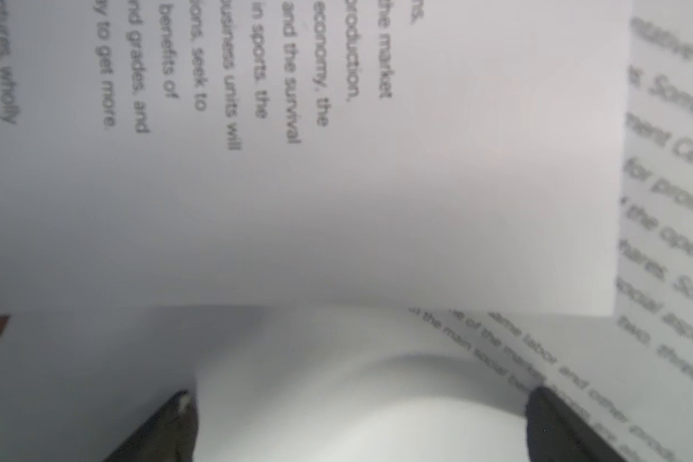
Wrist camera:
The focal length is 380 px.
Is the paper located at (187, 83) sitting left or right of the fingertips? left
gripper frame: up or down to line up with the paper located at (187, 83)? up
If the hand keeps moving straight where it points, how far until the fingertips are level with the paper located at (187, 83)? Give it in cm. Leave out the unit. 2.8
